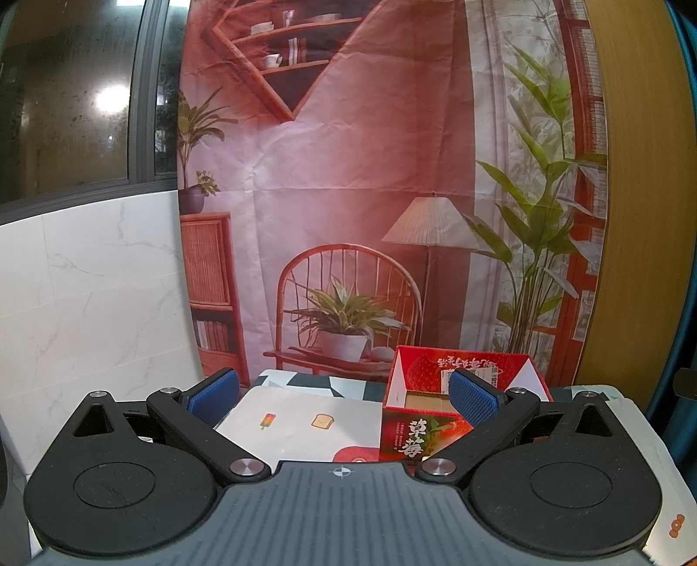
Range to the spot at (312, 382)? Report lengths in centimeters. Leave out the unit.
76.1
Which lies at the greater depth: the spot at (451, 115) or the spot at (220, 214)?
spot at (220, 214)
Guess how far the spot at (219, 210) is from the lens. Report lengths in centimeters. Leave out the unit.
83.4
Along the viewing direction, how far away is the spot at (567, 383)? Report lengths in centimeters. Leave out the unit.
76.0
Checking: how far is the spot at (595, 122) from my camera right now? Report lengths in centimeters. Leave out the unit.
53.5
